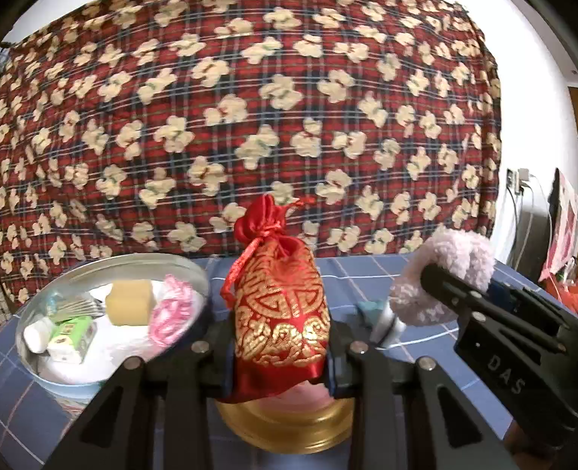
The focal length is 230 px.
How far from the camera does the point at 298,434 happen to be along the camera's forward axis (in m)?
0.10

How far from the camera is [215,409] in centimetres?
15.1

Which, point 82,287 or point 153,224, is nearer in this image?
point 82,287

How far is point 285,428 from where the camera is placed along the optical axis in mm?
105

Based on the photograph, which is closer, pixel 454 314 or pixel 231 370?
pixel 231 370

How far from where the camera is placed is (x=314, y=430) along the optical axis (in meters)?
0.10

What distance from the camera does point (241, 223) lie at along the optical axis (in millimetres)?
142

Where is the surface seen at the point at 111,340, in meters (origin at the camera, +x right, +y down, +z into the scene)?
(-0.218, 0.128, 0.200)

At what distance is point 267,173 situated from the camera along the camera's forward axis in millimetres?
420

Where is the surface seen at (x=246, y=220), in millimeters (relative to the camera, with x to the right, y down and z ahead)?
(-26, -9, 140)

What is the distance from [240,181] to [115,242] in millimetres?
327

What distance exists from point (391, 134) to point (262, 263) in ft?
1.58

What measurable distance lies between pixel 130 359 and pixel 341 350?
79mm

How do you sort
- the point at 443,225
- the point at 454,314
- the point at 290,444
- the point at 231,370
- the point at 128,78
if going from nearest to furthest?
the point at 231,370 < the point at 290,444 < the point at 454,314 < the point at 128,78 < the point at 443,225

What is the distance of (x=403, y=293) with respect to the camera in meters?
0.14

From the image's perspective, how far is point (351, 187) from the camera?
46.5cm

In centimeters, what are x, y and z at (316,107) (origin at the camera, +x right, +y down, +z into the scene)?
(5.5, -24.4, 39.0)

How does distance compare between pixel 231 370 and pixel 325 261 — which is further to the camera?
pixel 325 261

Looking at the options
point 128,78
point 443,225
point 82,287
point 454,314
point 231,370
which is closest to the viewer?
point 231,370

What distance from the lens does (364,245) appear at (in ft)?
1.73

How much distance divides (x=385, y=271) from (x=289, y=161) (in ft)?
0.95

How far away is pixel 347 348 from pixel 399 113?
53.1 centimetres

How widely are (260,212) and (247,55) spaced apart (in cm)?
39.6
